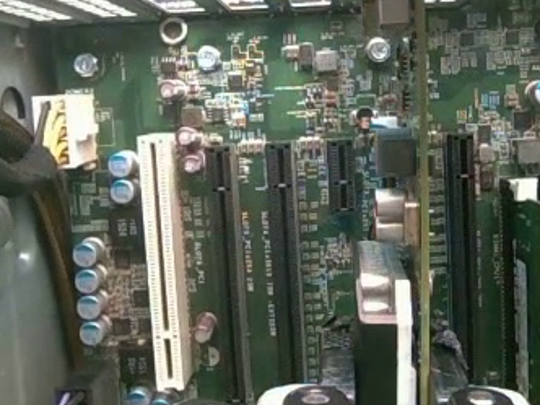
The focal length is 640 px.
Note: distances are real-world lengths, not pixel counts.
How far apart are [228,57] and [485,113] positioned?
91 millimetres

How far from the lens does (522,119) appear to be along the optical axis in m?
0.21

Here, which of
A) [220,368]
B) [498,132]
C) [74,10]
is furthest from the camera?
[220,368]

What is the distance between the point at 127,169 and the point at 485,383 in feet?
0.48

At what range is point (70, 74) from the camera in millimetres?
226

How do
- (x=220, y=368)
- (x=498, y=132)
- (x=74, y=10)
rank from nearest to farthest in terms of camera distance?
(x=74, y=10)
(x=498, y=132)
(x=220, y=368)

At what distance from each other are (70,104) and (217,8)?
5.5cm

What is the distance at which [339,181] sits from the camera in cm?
21.3

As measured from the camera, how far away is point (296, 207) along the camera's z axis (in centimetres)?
22.4

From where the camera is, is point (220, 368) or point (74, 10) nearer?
point (74, 10)

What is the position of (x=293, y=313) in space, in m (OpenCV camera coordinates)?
(0.009, 0.039, 0.229)

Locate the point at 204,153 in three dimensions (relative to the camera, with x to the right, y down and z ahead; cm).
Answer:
(-2.2, -1.7, 21.8)

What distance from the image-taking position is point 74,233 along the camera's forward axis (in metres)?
0.23

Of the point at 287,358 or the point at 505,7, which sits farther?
the point at 287,358

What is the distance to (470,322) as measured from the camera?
22.3cm

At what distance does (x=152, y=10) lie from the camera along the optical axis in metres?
0.20

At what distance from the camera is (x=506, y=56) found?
211mm

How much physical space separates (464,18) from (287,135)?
74mm

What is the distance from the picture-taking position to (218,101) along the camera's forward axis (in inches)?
8.74

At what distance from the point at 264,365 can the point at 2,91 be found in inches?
4.93

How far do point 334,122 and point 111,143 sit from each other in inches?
3.02

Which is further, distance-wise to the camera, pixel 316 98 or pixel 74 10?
pixel 316 98

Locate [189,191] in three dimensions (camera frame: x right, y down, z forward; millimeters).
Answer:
(-27, -4, 227)
